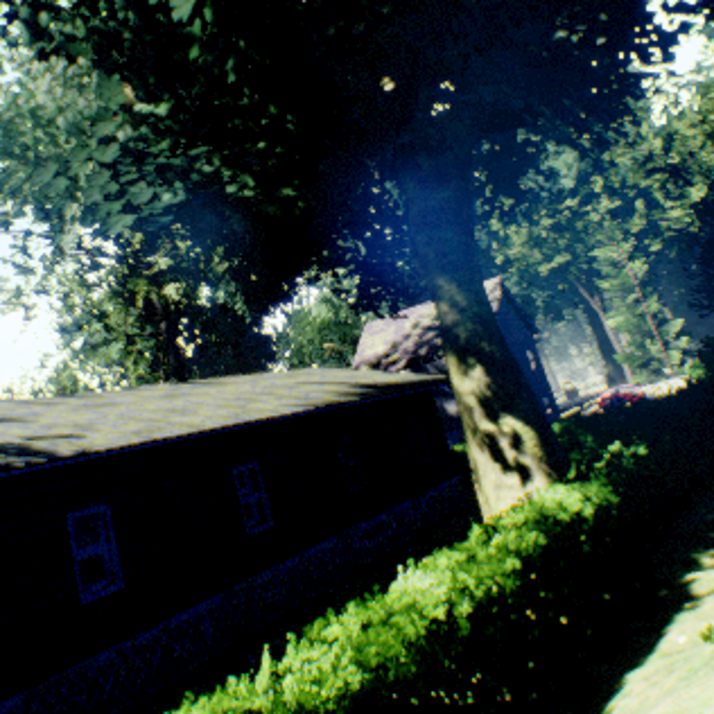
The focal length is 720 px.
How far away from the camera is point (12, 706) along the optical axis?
469 inches

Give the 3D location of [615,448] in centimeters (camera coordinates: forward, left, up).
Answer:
(1624, -530, -171)

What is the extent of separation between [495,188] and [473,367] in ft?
38.8

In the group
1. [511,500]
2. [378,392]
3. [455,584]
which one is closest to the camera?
[455,584]

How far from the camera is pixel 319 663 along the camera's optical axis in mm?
7005

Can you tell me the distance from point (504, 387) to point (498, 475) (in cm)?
187

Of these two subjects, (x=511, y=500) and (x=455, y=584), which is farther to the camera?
(x=511, y=500)

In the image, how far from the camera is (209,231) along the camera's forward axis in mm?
20637

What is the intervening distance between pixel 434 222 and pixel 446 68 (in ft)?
13.1

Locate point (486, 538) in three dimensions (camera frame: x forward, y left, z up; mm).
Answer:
(11030, -1766, -2437)

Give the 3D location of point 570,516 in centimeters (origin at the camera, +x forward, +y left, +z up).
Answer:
(1214, -323, -231)

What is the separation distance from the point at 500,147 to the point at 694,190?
26754mm

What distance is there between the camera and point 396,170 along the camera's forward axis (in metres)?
17.3

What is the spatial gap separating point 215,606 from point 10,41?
1253cm

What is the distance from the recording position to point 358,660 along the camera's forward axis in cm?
698

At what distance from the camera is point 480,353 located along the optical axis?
656 inches

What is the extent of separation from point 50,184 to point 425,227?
8.48 metres

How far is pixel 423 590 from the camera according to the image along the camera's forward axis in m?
8.89

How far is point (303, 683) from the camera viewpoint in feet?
21.6

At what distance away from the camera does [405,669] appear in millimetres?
7199

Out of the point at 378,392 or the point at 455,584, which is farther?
the point at 378,392

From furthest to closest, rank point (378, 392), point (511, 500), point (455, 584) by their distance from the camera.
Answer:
point (378, 392) → point (511, 500) → point (455, 584)
